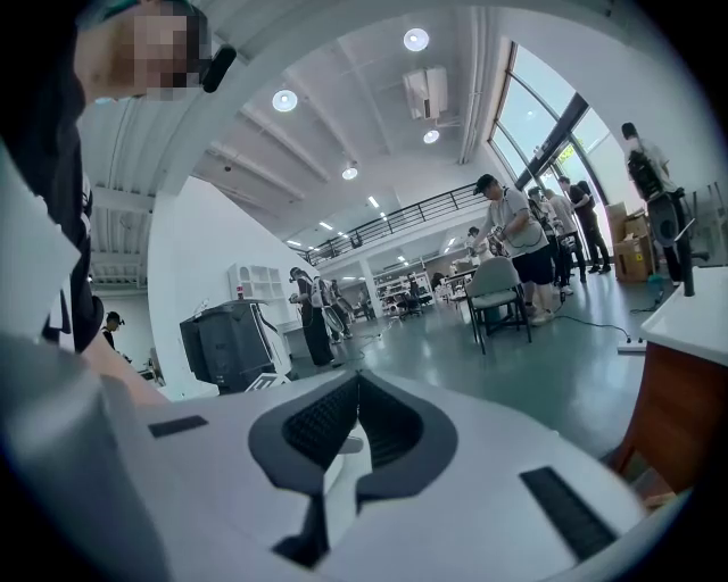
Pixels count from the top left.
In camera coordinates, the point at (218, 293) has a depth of 87.1in.
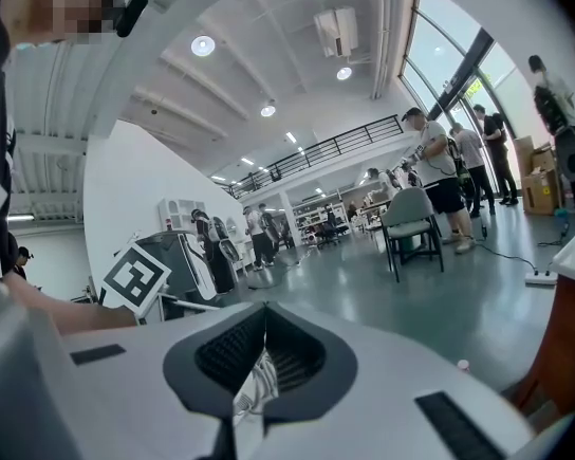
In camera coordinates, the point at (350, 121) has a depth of 207.2in.
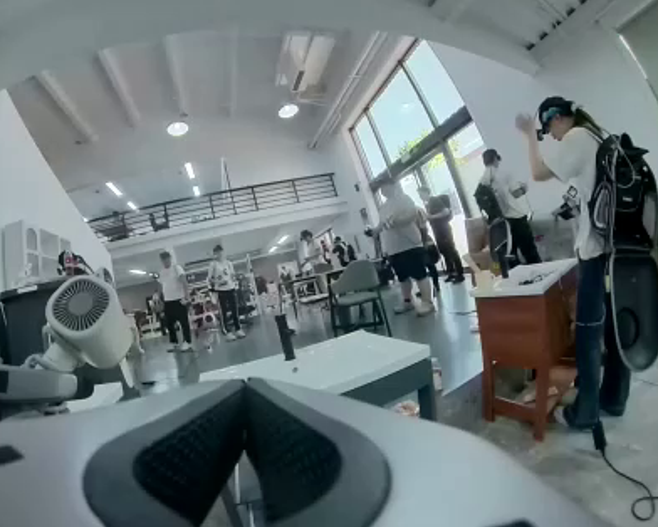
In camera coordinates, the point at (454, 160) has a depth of 180.4in.
